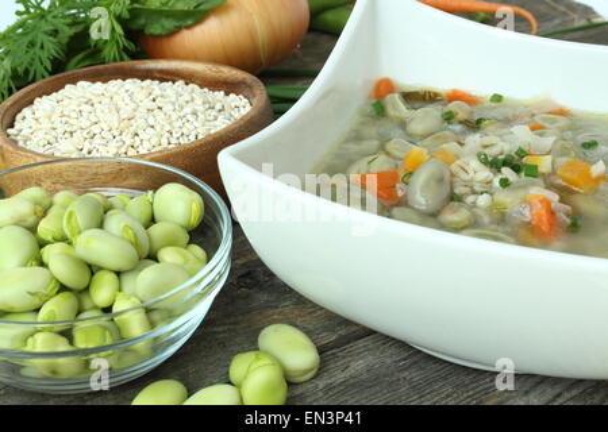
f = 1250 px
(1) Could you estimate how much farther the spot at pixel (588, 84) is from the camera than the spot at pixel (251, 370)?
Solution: It's 0.123 meters farther away.
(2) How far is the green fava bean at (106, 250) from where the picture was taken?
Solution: Looks like 0.418 meters.
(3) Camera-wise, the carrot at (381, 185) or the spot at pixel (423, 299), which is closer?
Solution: The spot at pixel (423, 299).
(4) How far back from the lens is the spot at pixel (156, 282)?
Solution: Looks like 0.415 meters.
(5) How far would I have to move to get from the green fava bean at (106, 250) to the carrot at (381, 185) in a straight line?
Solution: Roughly 0.108 meters in a straight line.
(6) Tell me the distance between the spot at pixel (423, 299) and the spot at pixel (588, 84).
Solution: Straight line: 0.182 meters.
